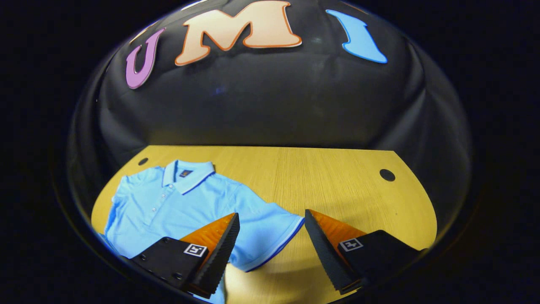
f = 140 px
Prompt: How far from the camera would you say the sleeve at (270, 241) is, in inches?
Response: 6.9 in

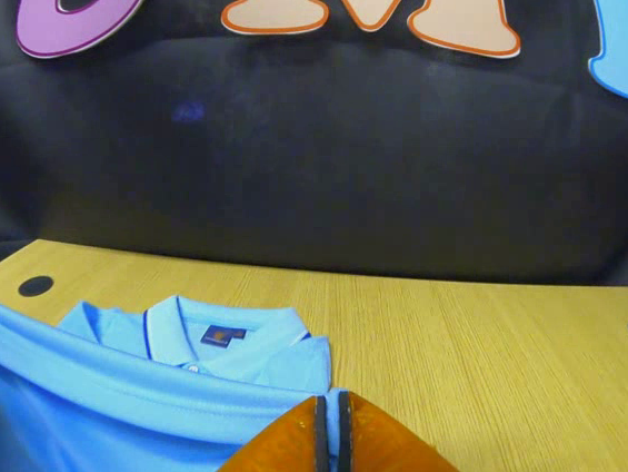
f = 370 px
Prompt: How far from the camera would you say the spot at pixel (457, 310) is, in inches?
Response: 14.9 in

